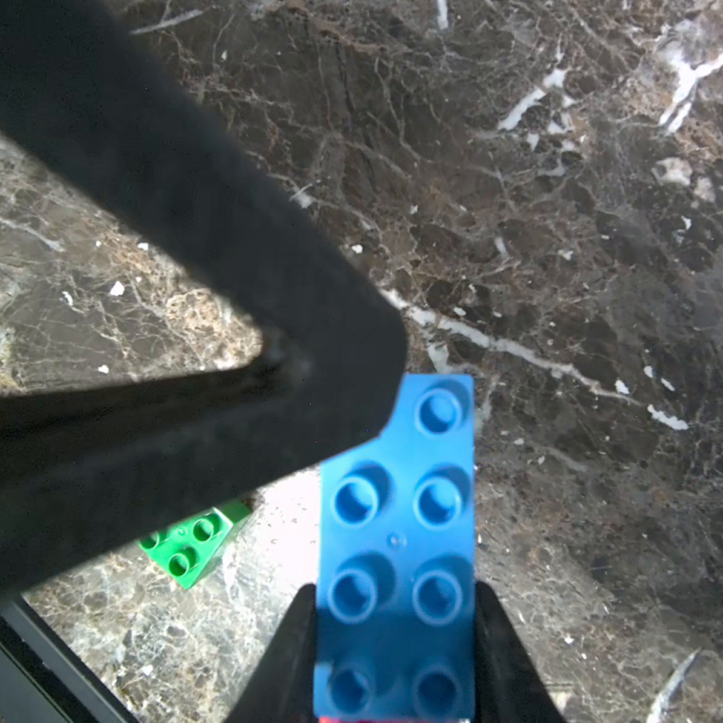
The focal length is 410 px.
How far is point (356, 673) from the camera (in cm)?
7.5
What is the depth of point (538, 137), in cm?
18.9
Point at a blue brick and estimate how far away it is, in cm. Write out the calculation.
Position in the image: (398, 536)
Opposite edges: (320, 548), (475, 548)
Span in pixels = 475 - 320 = 155 px
True span: about 3.0 cm
Depth = focal length * true span / span in pixels = 410 * 3.0 / 155 = 7.9 cm
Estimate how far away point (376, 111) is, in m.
0.195
